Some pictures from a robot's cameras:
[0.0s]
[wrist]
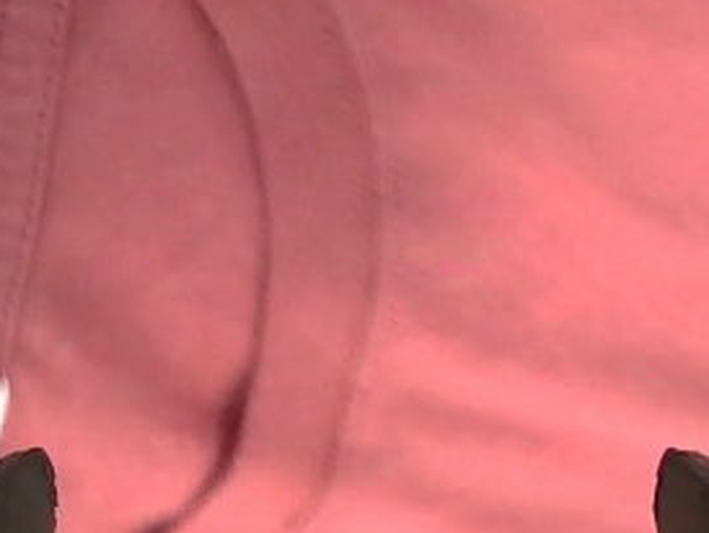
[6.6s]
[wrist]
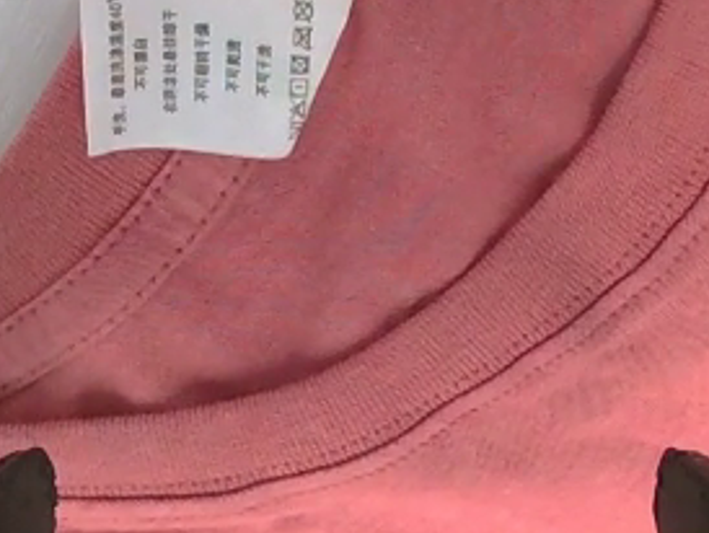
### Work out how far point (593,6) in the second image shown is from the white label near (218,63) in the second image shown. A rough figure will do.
Best guess: 5 centimetres.

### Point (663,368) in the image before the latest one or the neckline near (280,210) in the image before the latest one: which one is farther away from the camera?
Point (663,368) in the image before the latest one, it's more distant.

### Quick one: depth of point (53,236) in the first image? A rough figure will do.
That's 17 centimetres.

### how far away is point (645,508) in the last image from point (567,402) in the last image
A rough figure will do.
Best guess: 3 centimetres.

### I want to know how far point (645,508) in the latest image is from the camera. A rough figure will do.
Somewhere near 18 centimetres.

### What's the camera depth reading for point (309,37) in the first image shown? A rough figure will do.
Approximately 17 centimetres.

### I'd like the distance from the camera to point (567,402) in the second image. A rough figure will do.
Estimated at 17 centimetres.

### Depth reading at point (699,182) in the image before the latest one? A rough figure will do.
It's roughly 20 centimetres from the lens.

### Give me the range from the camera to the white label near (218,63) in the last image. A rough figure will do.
13 centimetres from the camera.

